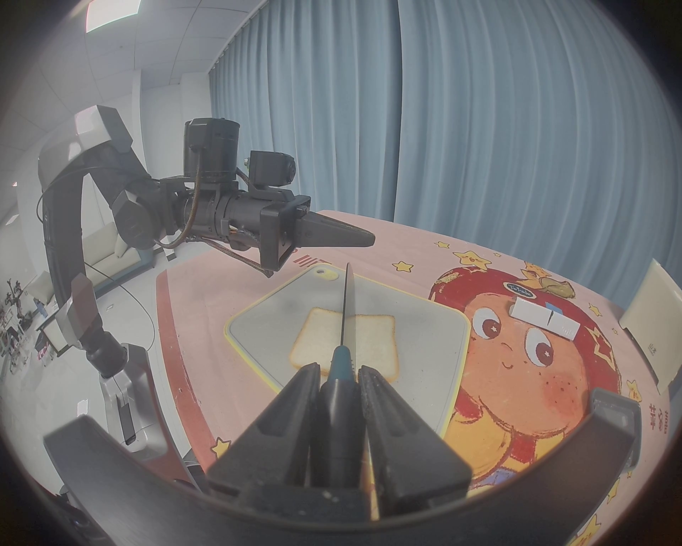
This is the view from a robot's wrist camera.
Relative to the camera, the grey cutting board at (426, 333) sits at a depth of 191 mm.
The range from the camera to the spot at pixel (502, 193) is 614 mm.
The distance from the camera to the spot at pixel (412, 348) is 176 mm.
